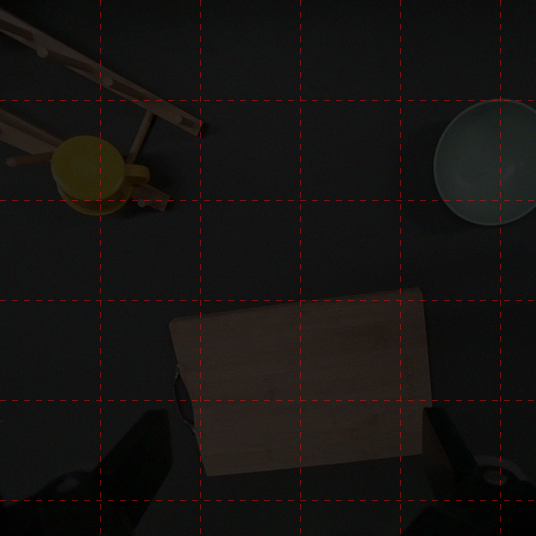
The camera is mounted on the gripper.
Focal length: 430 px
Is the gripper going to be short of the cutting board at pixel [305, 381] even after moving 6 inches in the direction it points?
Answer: yes
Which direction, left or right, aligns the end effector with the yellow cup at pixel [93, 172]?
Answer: left
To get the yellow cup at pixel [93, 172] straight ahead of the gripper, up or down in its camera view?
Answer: up
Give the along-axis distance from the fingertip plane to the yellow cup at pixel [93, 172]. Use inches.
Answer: 11.1 inches
